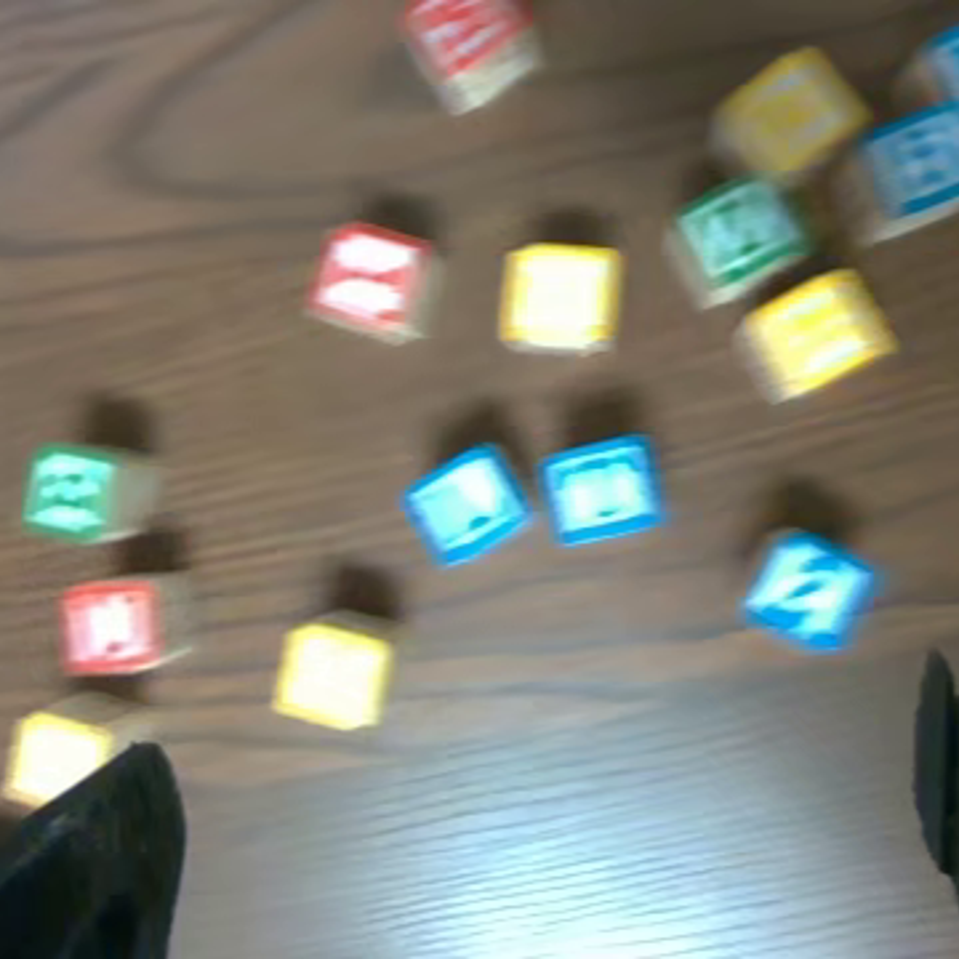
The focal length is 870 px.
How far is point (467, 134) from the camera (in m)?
0.318
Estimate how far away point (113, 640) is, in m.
0.300
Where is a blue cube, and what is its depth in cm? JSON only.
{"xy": [600, 478], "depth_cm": 28.2}
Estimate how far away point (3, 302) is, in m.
0.338
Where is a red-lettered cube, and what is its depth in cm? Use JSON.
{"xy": [376, 283], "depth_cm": 29.0}
